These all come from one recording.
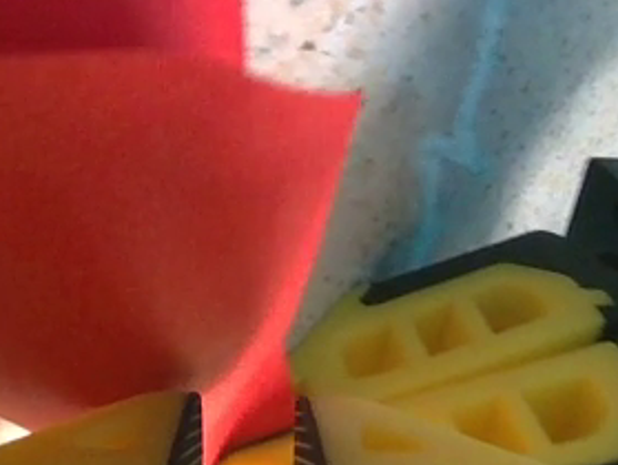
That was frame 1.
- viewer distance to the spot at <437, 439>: 0.081 m
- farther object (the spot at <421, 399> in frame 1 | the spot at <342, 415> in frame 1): the spot at <421, 399> in frame 1
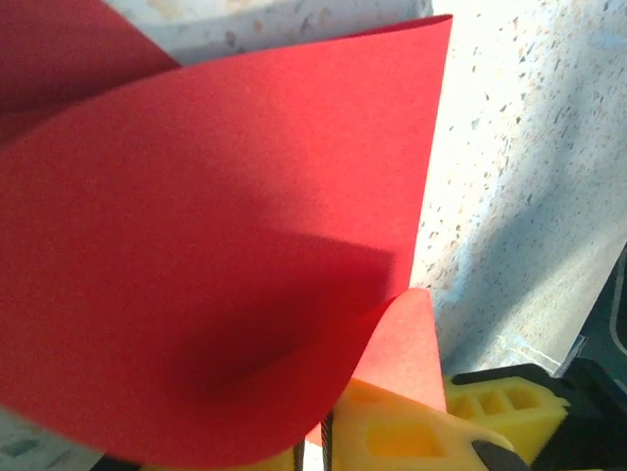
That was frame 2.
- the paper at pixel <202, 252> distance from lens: 0.060 m
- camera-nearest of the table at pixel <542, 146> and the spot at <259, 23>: the spot at <259, 23>
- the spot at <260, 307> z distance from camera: 0.074 m
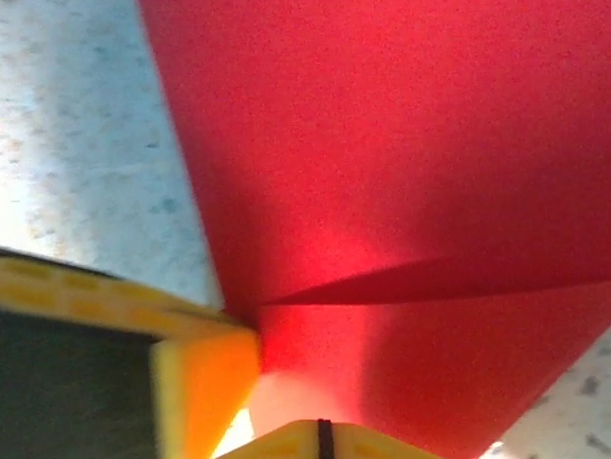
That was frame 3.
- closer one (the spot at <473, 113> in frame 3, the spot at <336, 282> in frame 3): the spot at <473, 113> in frame 3
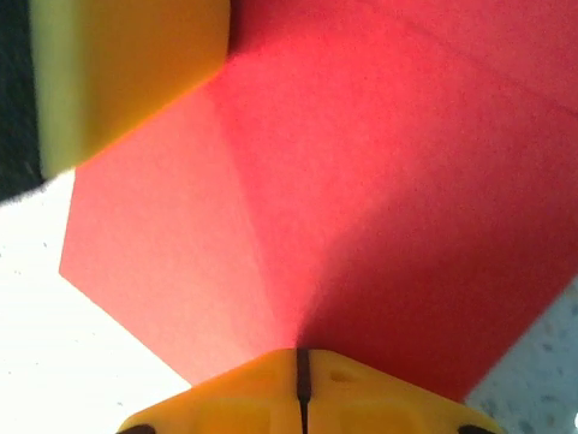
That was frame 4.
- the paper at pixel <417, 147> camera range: 0.071 m
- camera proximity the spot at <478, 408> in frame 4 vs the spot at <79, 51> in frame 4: the spot at <79, 51> in frame 4
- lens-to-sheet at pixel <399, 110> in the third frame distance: 0.092 m
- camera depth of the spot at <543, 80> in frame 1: 0.201 m
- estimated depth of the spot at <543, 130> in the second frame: 0.146 m
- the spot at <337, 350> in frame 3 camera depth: 0.109 m
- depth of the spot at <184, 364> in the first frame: 0.103 m
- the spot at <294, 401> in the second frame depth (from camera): 0.072 m
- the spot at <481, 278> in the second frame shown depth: 0.166 m
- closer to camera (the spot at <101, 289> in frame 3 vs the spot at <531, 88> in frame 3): the spot at <531, 88> in frame 3
